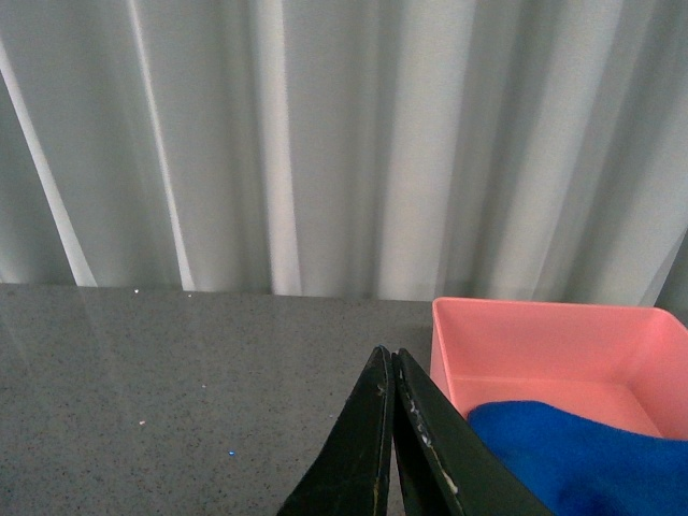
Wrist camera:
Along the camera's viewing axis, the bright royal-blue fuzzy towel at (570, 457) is 14.7 inches out.
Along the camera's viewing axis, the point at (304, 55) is 18.3 inches out.
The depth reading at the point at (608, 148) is 20.9 inches.
